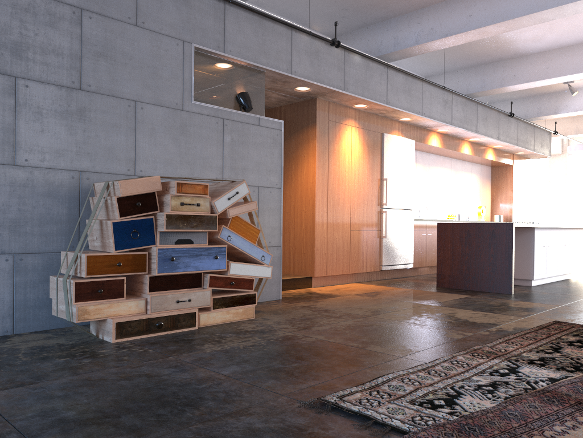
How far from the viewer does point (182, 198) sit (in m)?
4.21

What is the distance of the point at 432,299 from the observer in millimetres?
6193

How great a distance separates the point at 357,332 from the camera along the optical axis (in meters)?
4.20

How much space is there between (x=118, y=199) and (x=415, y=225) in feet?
20.4

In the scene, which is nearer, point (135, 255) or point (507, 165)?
point (135, 255)

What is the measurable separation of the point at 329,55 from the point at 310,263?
9.38ft

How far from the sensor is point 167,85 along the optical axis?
4.94 metres

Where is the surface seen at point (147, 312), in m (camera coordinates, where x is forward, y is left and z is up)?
(4.02, 1.32, -0.66)

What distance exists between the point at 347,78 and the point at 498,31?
205 cm

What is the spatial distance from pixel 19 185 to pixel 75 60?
117 centimetres

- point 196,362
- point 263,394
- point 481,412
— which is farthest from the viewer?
point 196,362

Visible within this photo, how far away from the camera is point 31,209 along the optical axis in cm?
407

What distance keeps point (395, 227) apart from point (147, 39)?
5121 mm

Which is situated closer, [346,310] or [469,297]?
[346,310]

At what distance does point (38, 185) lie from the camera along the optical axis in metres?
4.10

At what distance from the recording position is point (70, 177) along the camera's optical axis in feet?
14.0

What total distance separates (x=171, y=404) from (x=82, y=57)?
3.26 metres

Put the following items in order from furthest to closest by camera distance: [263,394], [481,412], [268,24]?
1. [268,24]
2. [263,394]
3. [481,412]

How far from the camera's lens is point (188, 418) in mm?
2287

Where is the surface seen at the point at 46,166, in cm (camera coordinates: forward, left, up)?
(415, 219, 52)

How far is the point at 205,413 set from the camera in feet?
7.74

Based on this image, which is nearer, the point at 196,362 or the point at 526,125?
the point at 196,362

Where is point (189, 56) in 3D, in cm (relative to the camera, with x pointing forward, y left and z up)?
(511, 125, 176)
